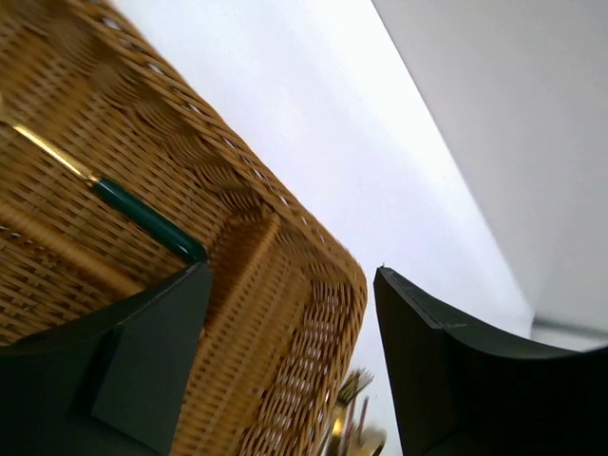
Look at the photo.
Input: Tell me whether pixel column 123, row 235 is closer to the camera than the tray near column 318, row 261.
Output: Yep.
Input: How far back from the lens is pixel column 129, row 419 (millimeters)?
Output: 86mm.
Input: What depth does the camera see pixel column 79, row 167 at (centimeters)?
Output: 20.9cm.
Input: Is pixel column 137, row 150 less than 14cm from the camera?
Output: Nope.
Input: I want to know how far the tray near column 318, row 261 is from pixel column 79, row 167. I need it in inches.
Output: 7.0in.
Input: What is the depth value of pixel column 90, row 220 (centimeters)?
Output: 21.5cm.
